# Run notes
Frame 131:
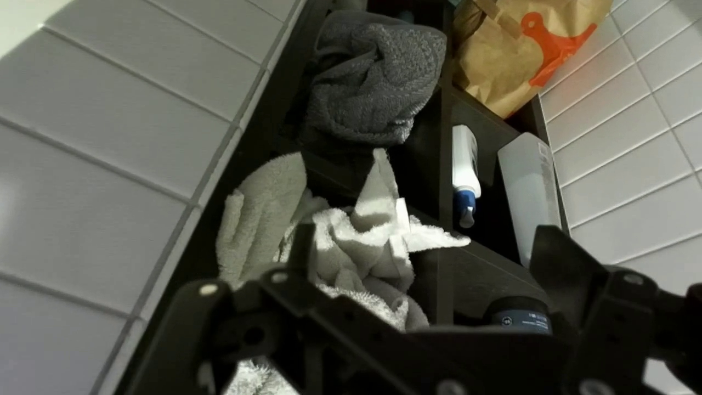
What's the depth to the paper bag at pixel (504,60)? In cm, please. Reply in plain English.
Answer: The image puts the paper bag at pixel (504,60) at a depth of 57.4 centimeters.
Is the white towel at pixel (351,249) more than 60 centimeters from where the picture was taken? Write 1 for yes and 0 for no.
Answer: 0
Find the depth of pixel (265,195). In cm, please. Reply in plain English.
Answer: In camera coordinates, pixel (265,195) has a depth of 29.0 centimeters.
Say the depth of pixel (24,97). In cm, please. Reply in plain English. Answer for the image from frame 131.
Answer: The depth of pixel (24,97) is 21.1 centimeters.
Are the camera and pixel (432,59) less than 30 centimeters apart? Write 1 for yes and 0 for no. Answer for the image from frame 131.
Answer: 0
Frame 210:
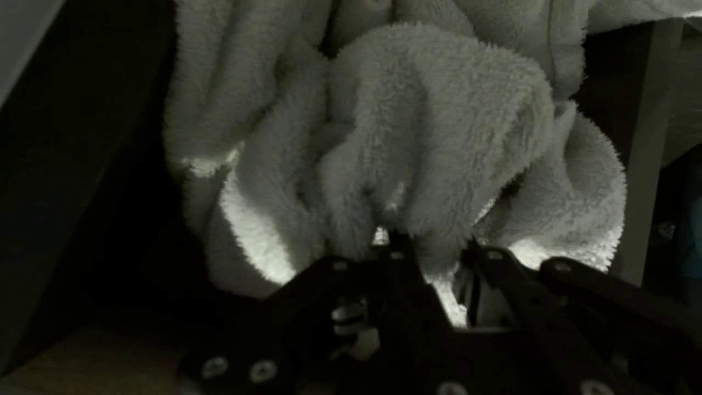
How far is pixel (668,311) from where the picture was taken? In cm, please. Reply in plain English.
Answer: Pixel (668,311) sits 10.0 centimeters from the camera.
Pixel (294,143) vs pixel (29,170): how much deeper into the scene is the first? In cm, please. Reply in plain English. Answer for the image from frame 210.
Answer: From the camera, pixel (294,143) is more distant than pixel (29,170) by 3.0 centimeters.
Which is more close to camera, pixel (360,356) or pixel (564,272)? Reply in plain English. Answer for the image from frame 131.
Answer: Of pixel (360,356) and pixel (564,272), the one in front from the camera's view is pixel (360,356).
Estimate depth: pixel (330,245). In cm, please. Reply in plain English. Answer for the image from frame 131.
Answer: In camera coordinates, pixel (330,245) has a depth of 30.8 centimeters.
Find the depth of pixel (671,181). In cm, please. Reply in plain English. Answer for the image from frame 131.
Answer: From the lens, pixel (671,181) is about 44.3 centimeters away.
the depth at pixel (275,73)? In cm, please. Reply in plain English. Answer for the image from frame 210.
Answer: The camera sees pixel (275,73) at a depth of 14.6 centimeters.
